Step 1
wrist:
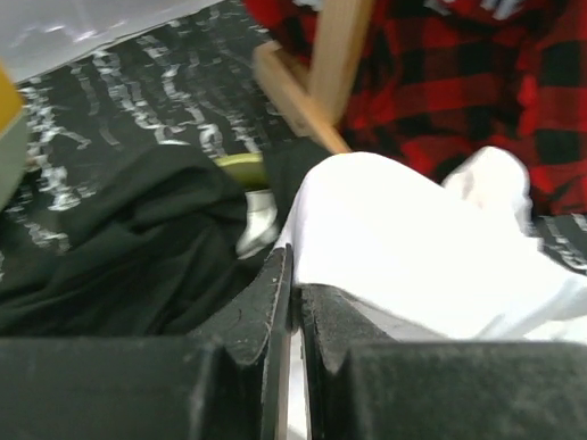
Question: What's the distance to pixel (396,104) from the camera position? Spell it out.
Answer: four hundred ninety-four millimetres

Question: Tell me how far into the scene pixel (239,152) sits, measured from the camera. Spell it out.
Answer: five hundred thirty millimetres

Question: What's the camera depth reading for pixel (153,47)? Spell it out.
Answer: five hundred seventy-six millimetres

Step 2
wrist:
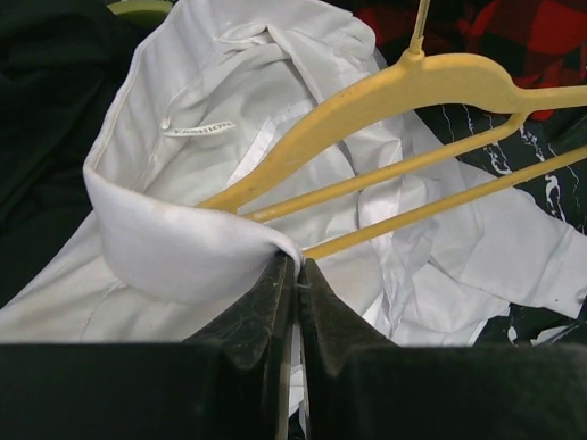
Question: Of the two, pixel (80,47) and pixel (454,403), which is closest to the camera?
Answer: pixel (454,403)

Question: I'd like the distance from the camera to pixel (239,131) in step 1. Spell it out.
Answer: five hundred forty-one millimetres

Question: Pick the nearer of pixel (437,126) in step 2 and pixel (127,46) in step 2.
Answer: pixel (127,46) in step 2

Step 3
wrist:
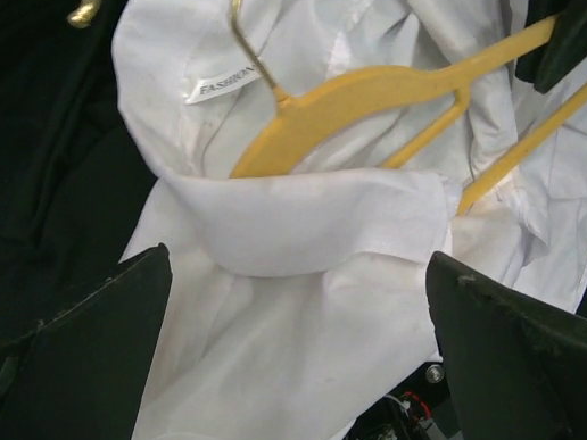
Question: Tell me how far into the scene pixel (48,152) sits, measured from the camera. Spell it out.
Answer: two hundred twenty-eight millimetres

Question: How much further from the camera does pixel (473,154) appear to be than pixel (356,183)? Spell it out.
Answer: sixty-five millimetres

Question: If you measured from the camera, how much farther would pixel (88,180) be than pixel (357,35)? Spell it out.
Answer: thirty-five millimetres

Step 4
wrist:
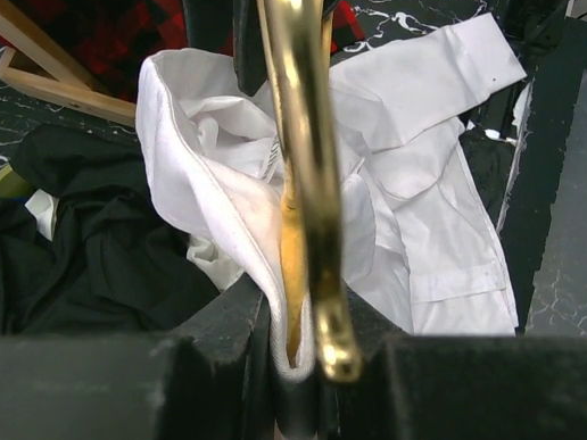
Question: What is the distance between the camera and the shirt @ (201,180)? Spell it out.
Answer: one hundred twenty-one millimetres

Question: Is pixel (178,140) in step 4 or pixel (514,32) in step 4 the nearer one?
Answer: pixel (178,140) in step 4

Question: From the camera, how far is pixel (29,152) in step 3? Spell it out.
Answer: two hundred forty-seven millimetres

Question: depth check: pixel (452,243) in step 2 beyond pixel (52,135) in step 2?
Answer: yes

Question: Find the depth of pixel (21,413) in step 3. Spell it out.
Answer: seventy-three millimetres

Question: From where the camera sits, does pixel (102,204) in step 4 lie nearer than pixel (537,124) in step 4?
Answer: yes

